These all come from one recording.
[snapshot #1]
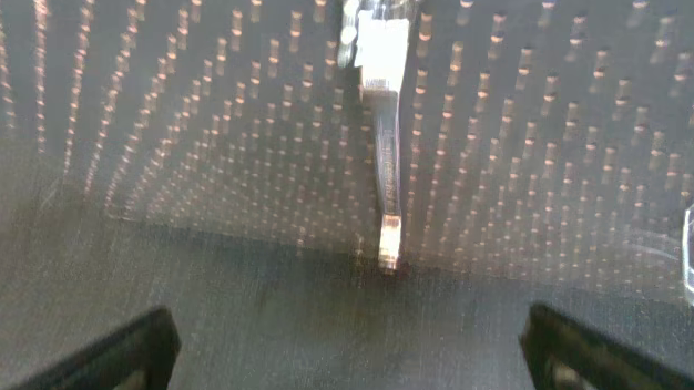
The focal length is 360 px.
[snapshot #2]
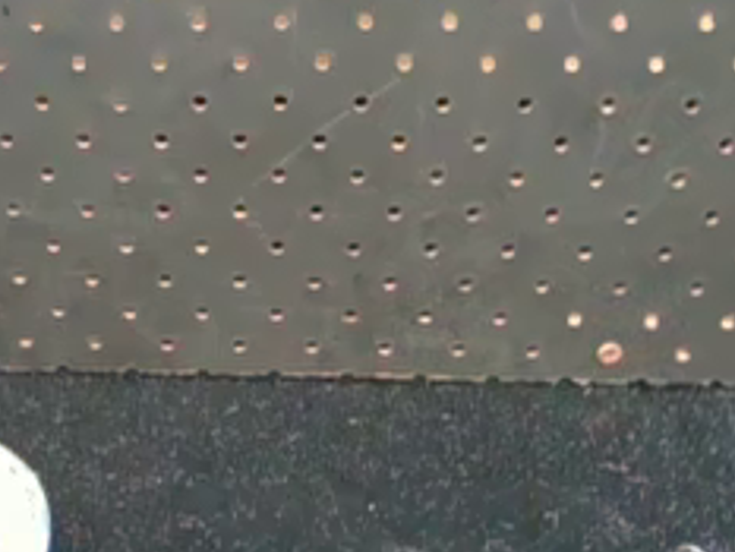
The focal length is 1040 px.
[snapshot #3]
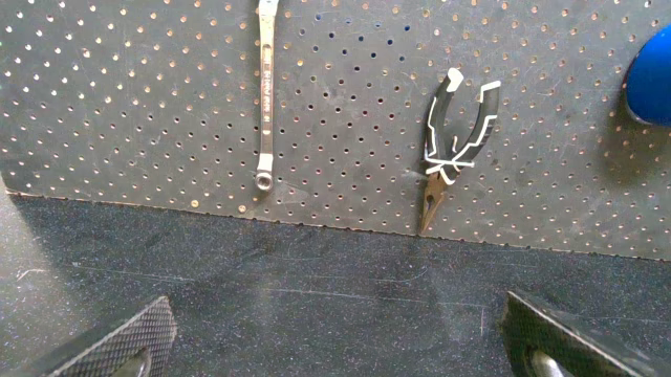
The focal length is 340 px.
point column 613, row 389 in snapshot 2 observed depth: 0.381 metres
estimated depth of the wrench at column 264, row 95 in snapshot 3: 0.312 metres
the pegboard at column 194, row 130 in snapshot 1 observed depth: 0.214 metres
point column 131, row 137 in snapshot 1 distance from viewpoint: 0.235 metres
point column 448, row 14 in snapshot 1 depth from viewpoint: 0.129 metres
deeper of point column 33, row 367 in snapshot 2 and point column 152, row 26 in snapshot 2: point column 33, row 367 in snapshot 2
